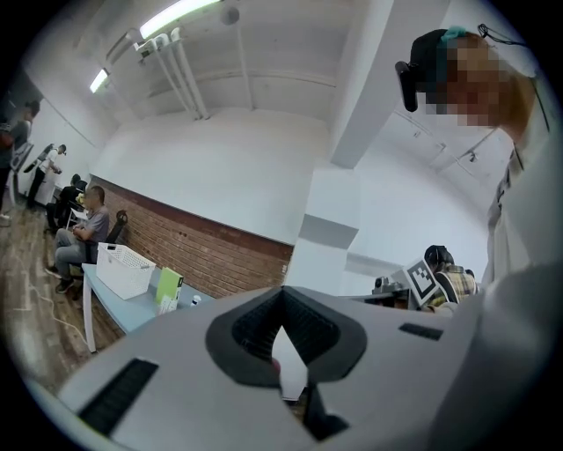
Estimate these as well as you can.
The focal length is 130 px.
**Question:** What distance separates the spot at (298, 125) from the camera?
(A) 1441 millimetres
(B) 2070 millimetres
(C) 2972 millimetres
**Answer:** A

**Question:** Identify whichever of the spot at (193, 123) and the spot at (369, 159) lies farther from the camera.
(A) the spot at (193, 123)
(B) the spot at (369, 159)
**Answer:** A

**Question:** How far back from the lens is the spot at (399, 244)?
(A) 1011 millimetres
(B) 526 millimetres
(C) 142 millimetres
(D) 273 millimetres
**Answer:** A

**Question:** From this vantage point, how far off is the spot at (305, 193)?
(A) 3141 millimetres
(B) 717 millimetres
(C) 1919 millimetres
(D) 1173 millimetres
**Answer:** D

